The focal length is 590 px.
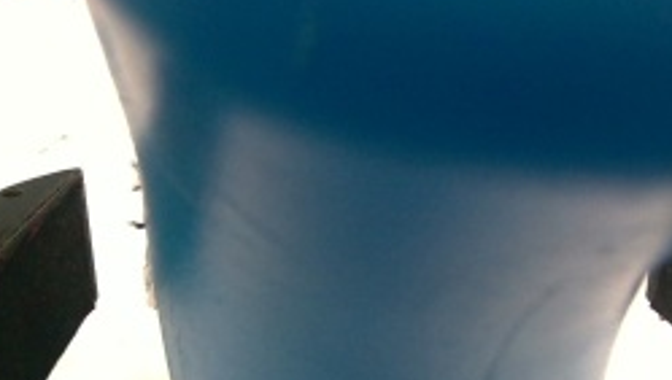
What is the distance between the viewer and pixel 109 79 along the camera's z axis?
27.8 centimetres

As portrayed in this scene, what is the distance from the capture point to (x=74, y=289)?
8.7 cm

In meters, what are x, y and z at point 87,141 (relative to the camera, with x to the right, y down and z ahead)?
(-0.105, -0.021, 0.242)

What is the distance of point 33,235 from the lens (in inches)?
2.93

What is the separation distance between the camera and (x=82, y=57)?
11.58 inches

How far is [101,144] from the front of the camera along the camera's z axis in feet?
0.792

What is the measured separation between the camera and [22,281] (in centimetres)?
7.2

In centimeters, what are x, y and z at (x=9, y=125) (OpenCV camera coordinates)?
(-14.3, -2.8, 25.0)

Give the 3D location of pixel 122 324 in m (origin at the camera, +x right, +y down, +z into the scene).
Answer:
(-0.064, 0.041, 0.177)

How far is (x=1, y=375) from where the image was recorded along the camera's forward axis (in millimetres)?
69

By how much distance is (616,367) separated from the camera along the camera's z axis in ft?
0.565

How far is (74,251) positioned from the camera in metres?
0.086

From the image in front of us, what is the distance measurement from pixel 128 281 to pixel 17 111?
12.2 cm
